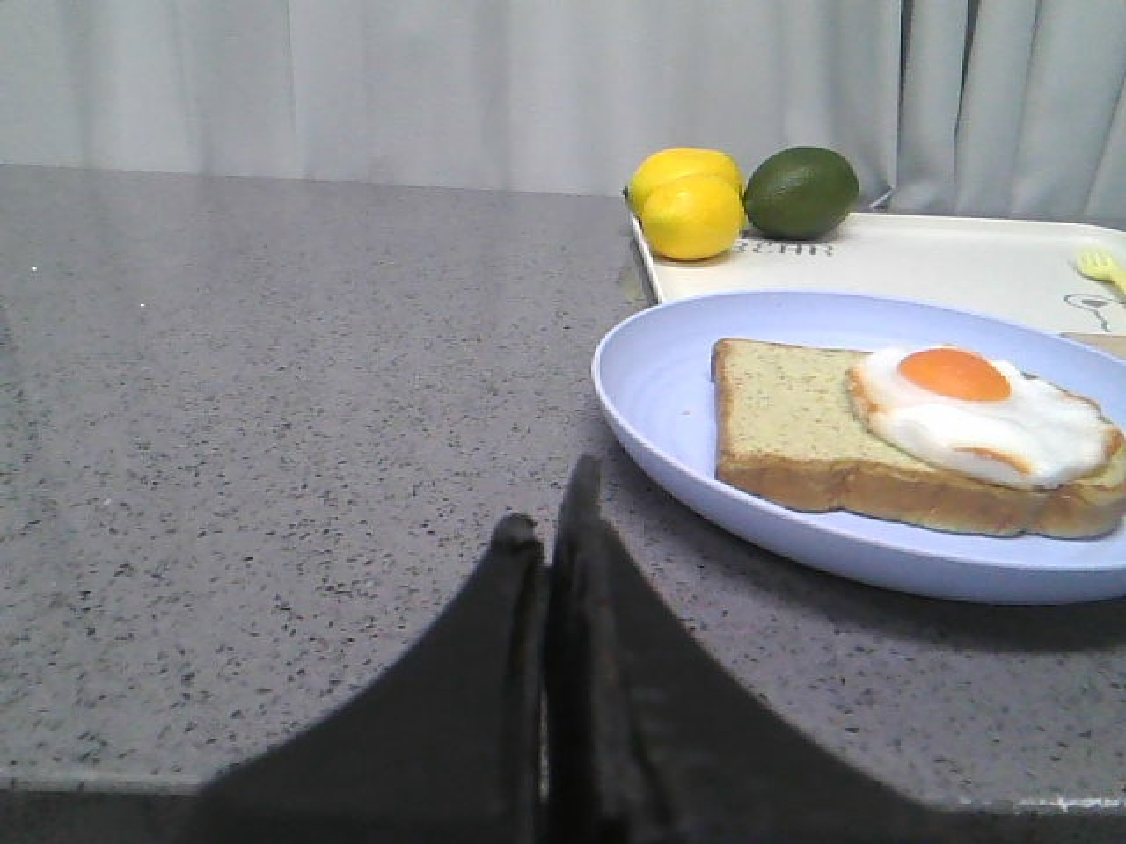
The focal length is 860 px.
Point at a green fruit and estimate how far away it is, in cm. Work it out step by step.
Position in the image: (799, 194)
Opposite edges: (801, 148), (801, 240)
Span in pixels = 240 - 148 = 92 px
Actual span ≈ 6.4 cm
Distance = focal length × actual span / span in pixels = 860 × 6.4 / 92 = 59.8 cm
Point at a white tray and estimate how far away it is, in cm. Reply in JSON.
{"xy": [994, 268], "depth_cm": 60.2}
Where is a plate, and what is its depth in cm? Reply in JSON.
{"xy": [651, 368], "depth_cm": 37.2}
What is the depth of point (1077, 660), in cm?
23.6
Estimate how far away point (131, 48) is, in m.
0.712
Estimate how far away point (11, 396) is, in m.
0.350
